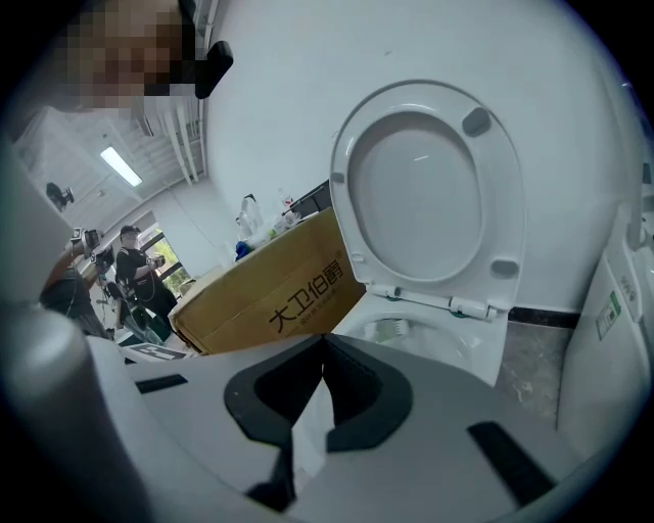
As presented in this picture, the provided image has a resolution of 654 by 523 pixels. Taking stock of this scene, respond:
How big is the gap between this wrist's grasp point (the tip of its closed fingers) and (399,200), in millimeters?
257

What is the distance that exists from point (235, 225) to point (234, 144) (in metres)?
2.075

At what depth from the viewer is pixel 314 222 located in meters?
0.542

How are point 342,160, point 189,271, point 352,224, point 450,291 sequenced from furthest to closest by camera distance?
point 189,271 > point 352,224 > point 342,160 > point 450,291

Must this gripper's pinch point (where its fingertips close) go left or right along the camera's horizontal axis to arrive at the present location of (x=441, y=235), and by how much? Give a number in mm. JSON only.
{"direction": "right", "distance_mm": 194}

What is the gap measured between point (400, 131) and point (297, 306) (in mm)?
543

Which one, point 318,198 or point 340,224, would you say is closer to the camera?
point 340,224

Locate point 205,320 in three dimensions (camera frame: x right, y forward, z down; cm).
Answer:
(-34.6, 34.9, 17.1)

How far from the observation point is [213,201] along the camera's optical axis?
261.3 cm

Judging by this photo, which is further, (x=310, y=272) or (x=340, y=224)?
(x=310, y=272)

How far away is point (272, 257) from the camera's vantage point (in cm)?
46.2

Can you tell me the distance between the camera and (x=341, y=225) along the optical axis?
379 millimetres

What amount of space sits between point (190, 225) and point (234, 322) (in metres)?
3.308

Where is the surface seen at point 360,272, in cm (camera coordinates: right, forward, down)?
(8.2, 41.1, 3.5)

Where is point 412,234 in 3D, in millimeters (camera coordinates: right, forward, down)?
(154, 268, -46)

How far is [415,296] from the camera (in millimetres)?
329

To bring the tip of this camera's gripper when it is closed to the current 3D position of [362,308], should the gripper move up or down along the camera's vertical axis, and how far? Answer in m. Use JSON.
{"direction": "down", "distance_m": 0.084}

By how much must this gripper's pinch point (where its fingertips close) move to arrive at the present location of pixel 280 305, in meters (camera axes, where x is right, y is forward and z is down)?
(-0.155, 0.379, 0.101)

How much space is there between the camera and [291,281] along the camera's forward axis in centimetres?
50.6

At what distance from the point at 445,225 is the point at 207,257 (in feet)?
11.652

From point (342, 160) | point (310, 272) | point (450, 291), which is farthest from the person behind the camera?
point (310, 272)

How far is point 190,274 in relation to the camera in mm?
2465

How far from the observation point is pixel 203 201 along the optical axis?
8.291ft

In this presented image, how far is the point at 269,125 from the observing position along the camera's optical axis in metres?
0.703

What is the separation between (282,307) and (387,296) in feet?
1.087

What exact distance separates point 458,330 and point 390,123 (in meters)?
0.392

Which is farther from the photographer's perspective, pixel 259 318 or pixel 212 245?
pixel 212 245
